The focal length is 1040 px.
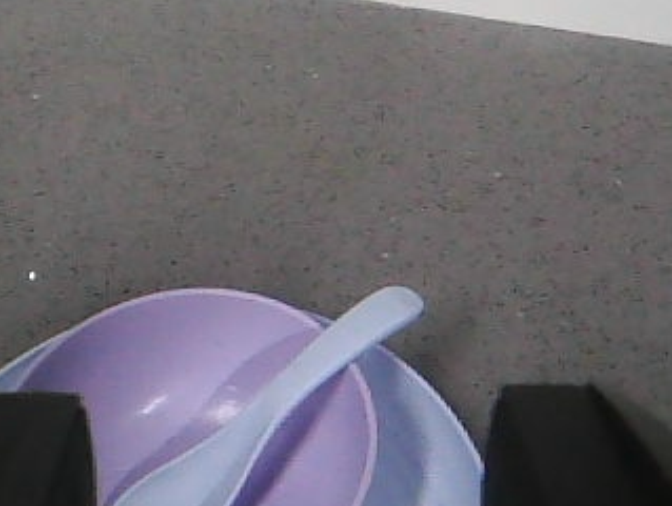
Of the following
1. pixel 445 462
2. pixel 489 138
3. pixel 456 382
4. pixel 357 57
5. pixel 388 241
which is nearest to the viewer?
pixel 445 462

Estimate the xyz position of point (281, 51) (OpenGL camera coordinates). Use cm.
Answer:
(-3.3, 12.3, -62.8)

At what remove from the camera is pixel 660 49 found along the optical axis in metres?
0.618

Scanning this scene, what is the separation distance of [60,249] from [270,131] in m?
0.135

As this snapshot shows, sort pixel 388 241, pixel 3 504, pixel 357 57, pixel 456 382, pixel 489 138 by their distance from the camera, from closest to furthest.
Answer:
pixel 3 504 < pixel 456 382 < pixel 388 241 < pixel 489 138 < pixel 357 57

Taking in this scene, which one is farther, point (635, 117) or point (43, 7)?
point (43, 7)

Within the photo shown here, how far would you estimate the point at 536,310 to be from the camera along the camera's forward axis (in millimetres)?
480

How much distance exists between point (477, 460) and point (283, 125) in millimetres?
251

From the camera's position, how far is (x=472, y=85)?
1.965 ft

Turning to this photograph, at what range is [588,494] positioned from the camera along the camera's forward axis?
100 mm

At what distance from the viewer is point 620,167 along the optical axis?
1.791 feet

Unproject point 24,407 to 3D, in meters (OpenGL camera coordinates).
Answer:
(-0.031, -0.015, -0.104)

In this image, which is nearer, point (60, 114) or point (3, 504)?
point (3, 504)

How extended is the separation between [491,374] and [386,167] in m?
0.141

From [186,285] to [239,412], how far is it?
0.094 metres

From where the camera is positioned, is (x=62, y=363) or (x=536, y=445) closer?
(x=536, y=445)

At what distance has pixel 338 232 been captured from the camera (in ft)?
1.699

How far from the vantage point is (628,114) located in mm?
575

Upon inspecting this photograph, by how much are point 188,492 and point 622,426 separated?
1.025ft

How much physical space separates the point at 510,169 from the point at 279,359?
195 mm

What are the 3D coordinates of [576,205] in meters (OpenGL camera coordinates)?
(0.120, 0.024, -0.528)

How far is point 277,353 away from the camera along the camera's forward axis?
415 mm

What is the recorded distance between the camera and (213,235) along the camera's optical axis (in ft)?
1.702
